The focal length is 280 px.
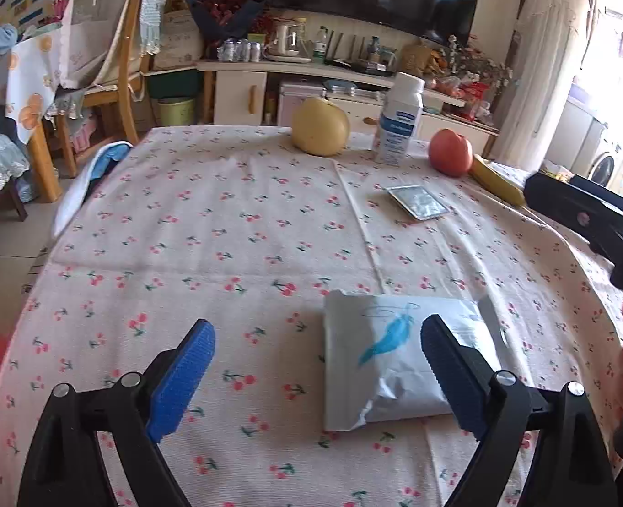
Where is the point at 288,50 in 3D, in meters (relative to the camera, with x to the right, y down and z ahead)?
(-0.117, -0.972, 1.091)

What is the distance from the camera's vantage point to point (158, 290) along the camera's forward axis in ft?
0.593

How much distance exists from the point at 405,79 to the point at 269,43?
1180mm

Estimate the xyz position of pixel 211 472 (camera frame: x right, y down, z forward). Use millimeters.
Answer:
(-52, 113, 105)

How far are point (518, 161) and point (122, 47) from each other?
7.410ft

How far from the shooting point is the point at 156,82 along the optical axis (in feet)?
3.561

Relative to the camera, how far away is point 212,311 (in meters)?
0.178

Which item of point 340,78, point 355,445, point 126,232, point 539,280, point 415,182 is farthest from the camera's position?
point 340,78

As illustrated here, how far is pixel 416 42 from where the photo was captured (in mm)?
1259

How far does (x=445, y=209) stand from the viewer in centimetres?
30.3

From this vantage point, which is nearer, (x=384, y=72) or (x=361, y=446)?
(x=361, y=446)

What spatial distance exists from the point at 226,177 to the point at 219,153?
67 millimetres

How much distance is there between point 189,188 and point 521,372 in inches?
14.22

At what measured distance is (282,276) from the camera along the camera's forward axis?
0.209 m

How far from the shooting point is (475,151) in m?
1.513

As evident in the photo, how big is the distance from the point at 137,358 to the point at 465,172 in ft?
1.554

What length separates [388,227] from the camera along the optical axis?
27.3cm

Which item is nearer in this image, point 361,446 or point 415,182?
point 361,446

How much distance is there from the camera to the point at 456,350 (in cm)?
8.3

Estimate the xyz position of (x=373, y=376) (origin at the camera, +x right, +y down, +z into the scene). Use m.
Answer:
(0.033, 0.066, 0.138)

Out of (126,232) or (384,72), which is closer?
(126,232)

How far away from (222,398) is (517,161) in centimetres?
199.8

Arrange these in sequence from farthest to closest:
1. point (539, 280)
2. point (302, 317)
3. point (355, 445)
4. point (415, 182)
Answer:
point (415, 182) → point (539, 280) → point (302, 317) → point (355, 445)
